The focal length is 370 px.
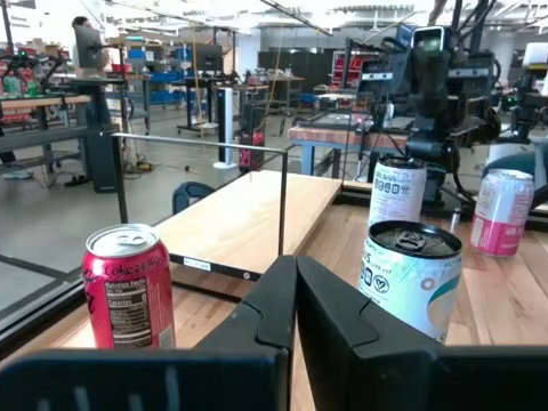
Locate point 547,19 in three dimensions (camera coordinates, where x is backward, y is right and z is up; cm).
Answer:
(-384.0, 278.6, 189.3)

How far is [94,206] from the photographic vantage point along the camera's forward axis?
122.79 inches

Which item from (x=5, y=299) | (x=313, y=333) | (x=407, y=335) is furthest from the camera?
(x=5, y=299)

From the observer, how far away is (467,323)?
0.404 m

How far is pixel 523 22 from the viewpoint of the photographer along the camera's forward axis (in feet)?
12.549

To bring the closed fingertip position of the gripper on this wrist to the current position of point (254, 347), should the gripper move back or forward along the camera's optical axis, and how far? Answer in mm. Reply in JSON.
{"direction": "back", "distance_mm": 53}

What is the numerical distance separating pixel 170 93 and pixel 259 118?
146.2 cm

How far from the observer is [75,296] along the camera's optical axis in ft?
1.299

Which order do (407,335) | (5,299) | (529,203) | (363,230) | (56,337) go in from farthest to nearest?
(5,299), (363,230), (529,203), (56,337), (407,335)

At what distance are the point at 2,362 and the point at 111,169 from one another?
3505 mm

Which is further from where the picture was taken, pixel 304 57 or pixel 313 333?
pixel 304 57

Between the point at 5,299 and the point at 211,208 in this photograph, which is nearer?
the point at 211,208

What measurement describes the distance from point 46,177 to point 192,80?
201.7cm

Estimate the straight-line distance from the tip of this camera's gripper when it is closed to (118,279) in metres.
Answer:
0.192

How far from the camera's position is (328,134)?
1.768 metres

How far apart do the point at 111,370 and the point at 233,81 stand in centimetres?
465.0

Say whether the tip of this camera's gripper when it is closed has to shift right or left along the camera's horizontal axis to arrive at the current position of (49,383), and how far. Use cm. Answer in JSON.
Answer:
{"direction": "left", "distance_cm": 2.8}

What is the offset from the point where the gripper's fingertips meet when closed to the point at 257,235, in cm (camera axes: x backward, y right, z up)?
(-38.2, -2.9, -2.0)

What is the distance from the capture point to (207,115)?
4610mm

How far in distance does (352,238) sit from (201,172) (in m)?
3.227

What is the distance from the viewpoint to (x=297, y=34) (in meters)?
4.344

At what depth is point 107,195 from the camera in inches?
132.45

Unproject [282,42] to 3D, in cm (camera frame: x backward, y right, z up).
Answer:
(-441.1, 9.8, 193.6)

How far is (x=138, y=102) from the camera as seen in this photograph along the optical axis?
181.07 inches

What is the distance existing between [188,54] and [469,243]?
4.601 metres

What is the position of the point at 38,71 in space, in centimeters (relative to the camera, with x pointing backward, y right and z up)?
(-322.0, -210.8, 119.9)

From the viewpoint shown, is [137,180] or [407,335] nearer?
[407,335]
